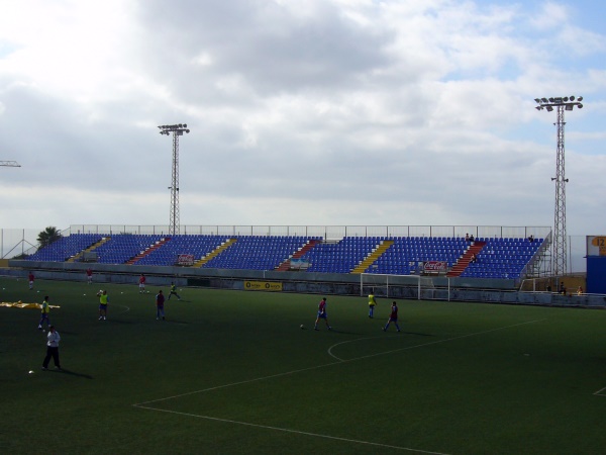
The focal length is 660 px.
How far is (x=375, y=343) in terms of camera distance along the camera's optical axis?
29.8 metres

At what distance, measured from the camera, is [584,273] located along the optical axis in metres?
66.8

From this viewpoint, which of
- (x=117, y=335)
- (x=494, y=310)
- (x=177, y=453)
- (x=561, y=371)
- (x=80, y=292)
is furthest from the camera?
(x=80, y=292)

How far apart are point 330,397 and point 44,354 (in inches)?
511

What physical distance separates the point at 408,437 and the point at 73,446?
23.8 ft

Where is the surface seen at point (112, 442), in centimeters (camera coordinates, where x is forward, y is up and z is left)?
(1416, -461, 409)

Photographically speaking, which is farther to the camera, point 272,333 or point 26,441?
point 272,333

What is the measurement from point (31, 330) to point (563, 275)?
46207 millimetres

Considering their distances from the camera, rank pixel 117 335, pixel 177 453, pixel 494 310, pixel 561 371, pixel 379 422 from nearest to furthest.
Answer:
pixel 177 453
pixel 379 422
pixel 561 371
pixel 117 335
pixel 494 310

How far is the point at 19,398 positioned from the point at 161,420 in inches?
194

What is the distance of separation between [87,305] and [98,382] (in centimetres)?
2696

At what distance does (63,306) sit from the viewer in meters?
45.0

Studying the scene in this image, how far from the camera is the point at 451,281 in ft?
195

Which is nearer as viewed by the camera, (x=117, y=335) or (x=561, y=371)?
(x=561, y=371)

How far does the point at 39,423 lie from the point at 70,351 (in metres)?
11.3

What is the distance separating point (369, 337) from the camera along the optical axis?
31734 mm

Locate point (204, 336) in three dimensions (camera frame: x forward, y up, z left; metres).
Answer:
(31.53, -5.20, 4.71)

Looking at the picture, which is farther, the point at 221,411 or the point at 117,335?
the point at 117,335

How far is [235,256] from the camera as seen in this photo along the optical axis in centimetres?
7831

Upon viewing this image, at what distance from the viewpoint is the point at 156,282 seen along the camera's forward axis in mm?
71188

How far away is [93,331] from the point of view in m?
32.9

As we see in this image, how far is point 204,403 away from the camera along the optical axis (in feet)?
58.6

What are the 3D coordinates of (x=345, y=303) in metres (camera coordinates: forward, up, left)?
(50.78, -5.88, -3.31)
